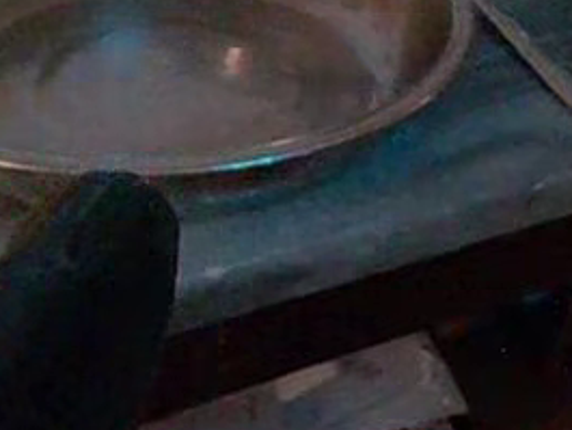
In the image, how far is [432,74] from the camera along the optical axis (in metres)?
0.206

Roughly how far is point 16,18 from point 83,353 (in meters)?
0.200

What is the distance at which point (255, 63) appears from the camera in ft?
0.833

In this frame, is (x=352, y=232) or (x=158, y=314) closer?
(x=158, y=314)

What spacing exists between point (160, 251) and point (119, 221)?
11 mm

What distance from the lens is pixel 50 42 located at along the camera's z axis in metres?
0.253

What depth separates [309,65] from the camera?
254mm

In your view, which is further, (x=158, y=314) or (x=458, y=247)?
(x=458, y=247)

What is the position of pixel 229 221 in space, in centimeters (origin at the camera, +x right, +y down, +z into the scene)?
(-1.2, 0.1, 20.2)

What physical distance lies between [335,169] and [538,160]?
0.182 feet

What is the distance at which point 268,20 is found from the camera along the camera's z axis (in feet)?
0.878

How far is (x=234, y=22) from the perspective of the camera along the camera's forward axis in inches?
10.49

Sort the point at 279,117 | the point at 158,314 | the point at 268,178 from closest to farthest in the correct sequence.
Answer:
the point at 158,314
the point at 268,178
the point at 279,117

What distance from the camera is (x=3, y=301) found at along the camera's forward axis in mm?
74

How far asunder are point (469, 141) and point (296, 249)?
2.38 inches

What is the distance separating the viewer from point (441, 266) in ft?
0.712

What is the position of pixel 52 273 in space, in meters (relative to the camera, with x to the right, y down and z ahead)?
(-0.020, 0.005, 0.078)

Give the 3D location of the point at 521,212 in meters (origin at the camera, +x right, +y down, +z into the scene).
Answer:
(0.060, -0.001, 0.218)

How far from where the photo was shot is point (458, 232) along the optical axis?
0.697 ft

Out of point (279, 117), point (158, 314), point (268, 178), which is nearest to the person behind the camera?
point (158, 314)

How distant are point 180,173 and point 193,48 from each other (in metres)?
0.092
